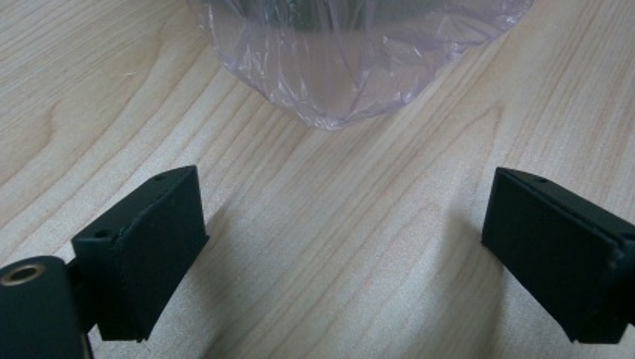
The camera depth at point (x=316, y=44) is 4.5 inches.
In this image, the depth of point (x=303, y=320) is roughly 3.5 inches.
The estimated depth of point (x=421, y=198) from the camera is 4.1 inches.
